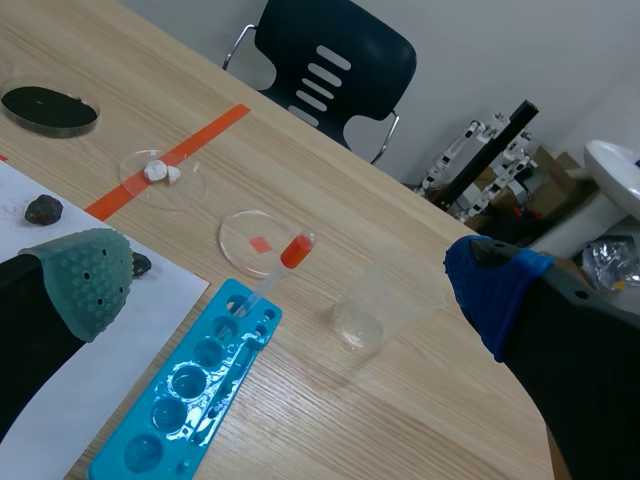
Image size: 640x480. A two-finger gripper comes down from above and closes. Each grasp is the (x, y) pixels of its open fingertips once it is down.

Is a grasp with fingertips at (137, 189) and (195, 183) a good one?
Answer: No

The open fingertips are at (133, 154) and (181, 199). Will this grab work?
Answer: Yes

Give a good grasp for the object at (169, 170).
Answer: [[137, 179], [182, 171]]

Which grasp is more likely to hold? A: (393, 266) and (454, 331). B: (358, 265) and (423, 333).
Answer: B

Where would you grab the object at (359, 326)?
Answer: [[358, 266], [422, 333]]

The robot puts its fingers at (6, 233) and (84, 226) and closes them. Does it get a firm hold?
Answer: No

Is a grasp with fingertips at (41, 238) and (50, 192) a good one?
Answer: Yes

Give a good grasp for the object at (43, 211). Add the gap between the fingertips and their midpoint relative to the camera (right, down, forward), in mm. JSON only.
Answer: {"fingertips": [[9, 213], [77, 215]], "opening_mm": 48, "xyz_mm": [-240, -20, 330]}

